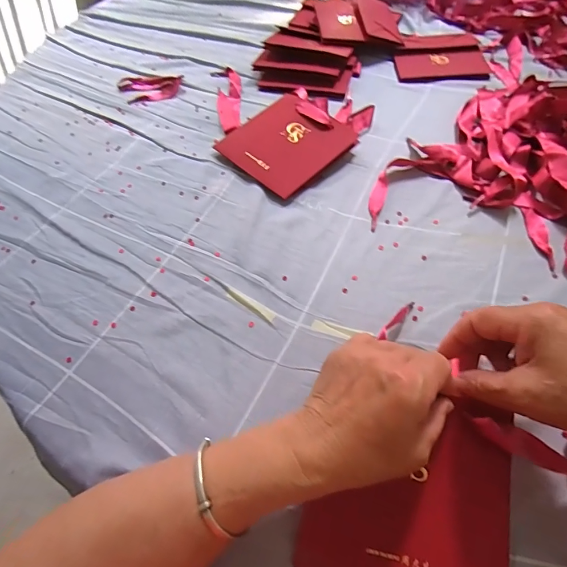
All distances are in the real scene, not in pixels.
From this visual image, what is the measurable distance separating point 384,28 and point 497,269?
19.25 inches

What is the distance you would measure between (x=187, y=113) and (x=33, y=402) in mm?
455

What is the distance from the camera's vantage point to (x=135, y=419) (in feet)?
1.03

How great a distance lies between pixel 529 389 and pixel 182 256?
0.33m

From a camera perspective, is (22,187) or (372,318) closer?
(372,318)

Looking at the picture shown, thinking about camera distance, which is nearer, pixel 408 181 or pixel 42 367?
pixel 42 367

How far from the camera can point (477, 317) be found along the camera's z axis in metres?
0.27

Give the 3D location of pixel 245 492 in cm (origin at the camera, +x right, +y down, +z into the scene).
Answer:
(-2.2, 12.3, 21.8)

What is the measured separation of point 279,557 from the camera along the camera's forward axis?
0.27m

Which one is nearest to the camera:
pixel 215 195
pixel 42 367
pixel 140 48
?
pixel 42 367

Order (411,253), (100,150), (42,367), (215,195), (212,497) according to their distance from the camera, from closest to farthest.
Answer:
(212,497), (42,367), (411,253), (215,195), (100,150)

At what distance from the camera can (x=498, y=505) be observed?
261mm

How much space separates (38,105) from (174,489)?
67.0 cm

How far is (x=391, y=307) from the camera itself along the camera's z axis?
0.37 metres

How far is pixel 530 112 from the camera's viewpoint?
0.50 m

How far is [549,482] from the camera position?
0.936 ft

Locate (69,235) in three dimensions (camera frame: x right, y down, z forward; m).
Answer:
(-0.256, -0.057, 0.442)

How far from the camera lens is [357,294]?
1.257ft

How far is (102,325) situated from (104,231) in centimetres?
13.0

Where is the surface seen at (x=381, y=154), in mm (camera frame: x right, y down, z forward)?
(131, -174, 510)

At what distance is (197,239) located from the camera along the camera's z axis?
43.0cm

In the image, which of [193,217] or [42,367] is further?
[193,217]

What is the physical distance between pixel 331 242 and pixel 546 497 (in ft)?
0.94
